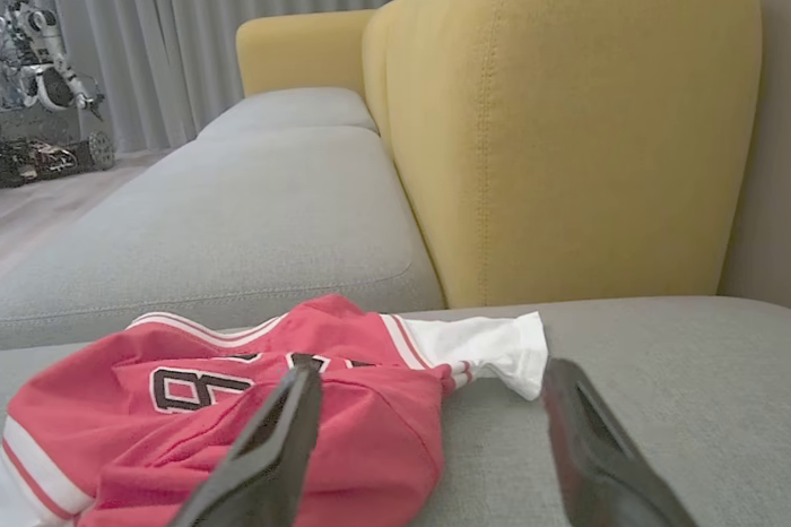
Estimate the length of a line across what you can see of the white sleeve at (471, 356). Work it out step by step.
True span ≈ 9.2 cm
Edge pixels: (407, 358), (547, 355)
Span in pixels = √((547 - 407)² + (358 - 355)²) = 140 px
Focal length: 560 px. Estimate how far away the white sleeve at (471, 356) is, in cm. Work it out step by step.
Depth = focal length × true span / span in pixels = 560 × 9.2 / 140 = 36.8 cm
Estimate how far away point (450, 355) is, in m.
0.368
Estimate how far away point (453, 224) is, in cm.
62.8
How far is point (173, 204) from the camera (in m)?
0.820
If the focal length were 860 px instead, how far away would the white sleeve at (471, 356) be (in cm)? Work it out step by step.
Depth = focal length × true span / span in pixels = 860 × 9.2 / 140 = 56.5 cm
